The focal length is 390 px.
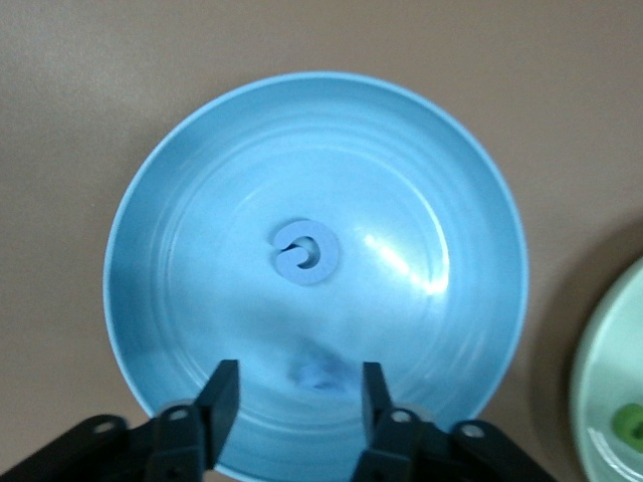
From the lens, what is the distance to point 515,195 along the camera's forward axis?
21.4 cm

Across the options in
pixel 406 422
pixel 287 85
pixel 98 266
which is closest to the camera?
pixel 406 422

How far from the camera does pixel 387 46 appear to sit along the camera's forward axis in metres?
0.199

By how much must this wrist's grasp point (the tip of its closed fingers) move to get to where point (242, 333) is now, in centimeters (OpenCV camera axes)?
(-3.1, -1.7, 3.3)

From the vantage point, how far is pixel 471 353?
20.0 cm

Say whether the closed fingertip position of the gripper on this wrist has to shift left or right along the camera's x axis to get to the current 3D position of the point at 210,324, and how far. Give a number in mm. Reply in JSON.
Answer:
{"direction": "left", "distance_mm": 47}

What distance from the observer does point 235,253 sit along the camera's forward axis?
194mm

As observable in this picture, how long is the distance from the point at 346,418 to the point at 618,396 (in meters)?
0.163

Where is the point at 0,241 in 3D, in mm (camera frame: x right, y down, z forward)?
(-156, -2, 185)

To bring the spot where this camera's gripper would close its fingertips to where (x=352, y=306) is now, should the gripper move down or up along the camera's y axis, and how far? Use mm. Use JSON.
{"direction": "up", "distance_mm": 30}

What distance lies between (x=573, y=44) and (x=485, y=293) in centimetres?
14.5

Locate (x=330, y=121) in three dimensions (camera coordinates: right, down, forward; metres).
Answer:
(0.003, -0.059, 0.186)

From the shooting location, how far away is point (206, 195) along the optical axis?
187mm

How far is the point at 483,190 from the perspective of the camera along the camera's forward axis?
18.7cm

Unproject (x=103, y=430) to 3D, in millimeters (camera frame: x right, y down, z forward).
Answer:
(-62, 52, 108)

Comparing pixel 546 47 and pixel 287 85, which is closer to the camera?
pixel 287 85

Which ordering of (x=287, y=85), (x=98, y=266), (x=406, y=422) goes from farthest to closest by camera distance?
(x=98, y=266)
(x=287, y=85)
(x=406, y=422)

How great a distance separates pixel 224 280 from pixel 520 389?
18.0 centimetres

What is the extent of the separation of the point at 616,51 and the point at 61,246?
0.310m

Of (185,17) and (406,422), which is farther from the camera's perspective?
(185,17)

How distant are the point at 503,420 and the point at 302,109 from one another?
0.207 meters

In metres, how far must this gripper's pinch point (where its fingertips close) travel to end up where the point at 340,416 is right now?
0.052

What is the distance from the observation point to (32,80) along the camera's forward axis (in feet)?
0.592

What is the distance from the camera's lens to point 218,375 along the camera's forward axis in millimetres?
146

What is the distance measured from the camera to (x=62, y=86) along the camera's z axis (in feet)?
0.597

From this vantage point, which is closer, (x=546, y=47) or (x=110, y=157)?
(x=110, y=157)

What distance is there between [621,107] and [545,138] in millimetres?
49
